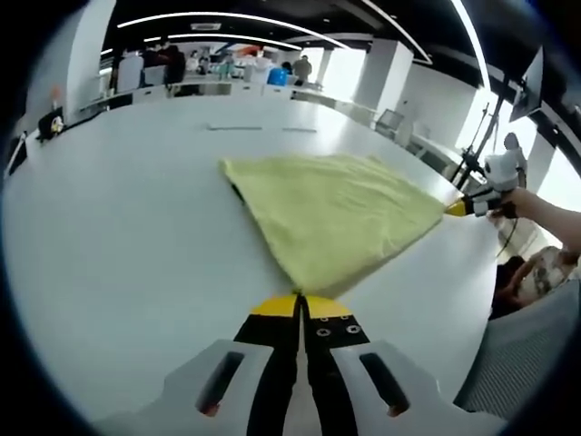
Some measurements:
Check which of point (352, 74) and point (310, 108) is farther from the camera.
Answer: Point (352, 74) is further.
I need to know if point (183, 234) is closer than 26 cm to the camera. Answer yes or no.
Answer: Yes
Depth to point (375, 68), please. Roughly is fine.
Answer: That's 323 cm.
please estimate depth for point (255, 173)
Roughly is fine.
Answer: It's about 25 cm away.
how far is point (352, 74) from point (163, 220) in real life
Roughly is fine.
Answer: I'd say 587 cm.
